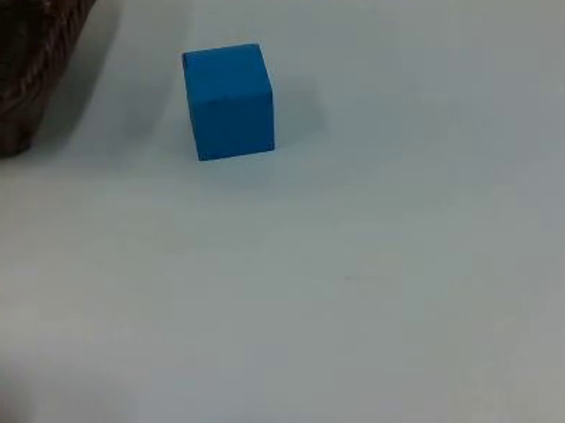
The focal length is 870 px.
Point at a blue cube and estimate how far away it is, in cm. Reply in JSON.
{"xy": [228, 89], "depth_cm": 51.5}
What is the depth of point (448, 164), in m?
0.544
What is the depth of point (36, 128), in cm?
54.2
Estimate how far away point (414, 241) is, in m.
0.503
